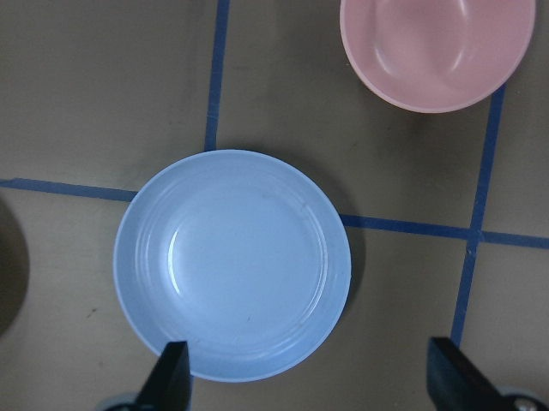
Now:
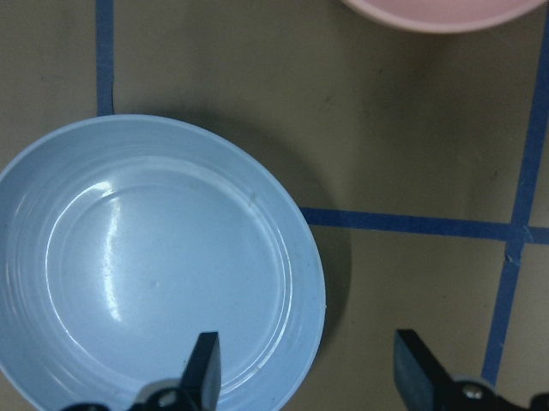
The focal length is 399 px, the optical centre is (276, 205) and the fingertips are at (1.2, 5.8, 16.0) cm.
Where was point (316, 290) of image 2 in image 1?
[344, 268]
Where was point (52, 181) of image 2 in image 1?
[174, 189]
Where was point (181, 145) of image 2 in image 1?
[262, 169]
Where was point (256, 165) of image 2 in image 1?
[311, 184]
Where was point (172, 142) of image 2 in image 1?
[256, 167]
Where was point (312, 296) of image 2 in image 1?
[341, 272]
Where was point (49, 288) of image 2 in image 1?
[161, 264]
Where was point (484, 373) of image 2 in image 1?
[452, 333]
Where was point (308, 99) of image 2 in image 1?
[342, 144]
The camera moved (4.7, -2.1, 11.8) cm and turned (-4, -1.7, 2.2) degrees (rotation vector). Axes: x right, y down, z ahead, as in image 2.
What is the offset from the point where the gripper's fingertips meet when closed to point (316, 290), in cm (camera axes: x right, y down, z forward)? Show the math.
Match in image 1: (344, 268)
Lens distortion: small
Corrected for the turn = (344, 268) rotated by (4, 1.7, -2.2) degrees = (357, 237)
Disparity in y = 237 - 290 = -53 px
Pixels from centre = 237 - 205 = 32 px
Depth = (focal length * move down - pixels from centre * move ahead) / disparity = (399 * (-2.1) - 32 * 11.8) / (-53) = (-837.9 - 377.6) / (-53) = -1215.5 / (-53) = 22.9 cm
Right of the camera = (x - centre x) * depth / focal length = (316 - 276) * 22.9 / 399 = 2.3 cm
Down from the camera = (y - centre y) * depth / focal length = (290 - 205) * 22.9 / 399 = 4.9 cm
From the fingertips = (right, down, depth) - fingertips = (2.3, 4.9, 22.9) - (1.2, 5.8, 16.0) = (1.1, -0.9, 6.9) cm
Between the fingers? no
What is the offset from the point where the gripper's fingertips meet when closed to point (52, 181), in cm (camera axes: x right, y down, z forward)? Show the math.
Match in image 1: (174, 189)
Lens distortion: small
Corrected for the turn = (174, 189) rotated by (4, 1.7, -2.2) degrees = (185, 165)
Disparity in x = 185 - 52 = 133 px
Pixels from centre = 185 - 276 = -91 px
Depth = (focal length * move right - pixels from centre * move ahead) / disparity = (399 * 4.7 - (-91) * 11.8) / 133 = (1875.3 - (-1073.8)) / 133 = 2949.1 / 133 = 22.2 cm
Right of the camera = (x - centre x) * depth / focal length = (52 - 276) * 22.2 / 399 = -12.5 cm
Down from the camera = (y - centre y) * depth / focal length = (181 - 205) * 22.2 / 399 = -1.3 cm
From the fingertips = (right, down, depth) - fingertips = (-12.5, -1.3, 22.2) - (1.2, 5.8, 16.0) = (-13.7, -7.1, 6.2) cm
Between the fingers? no
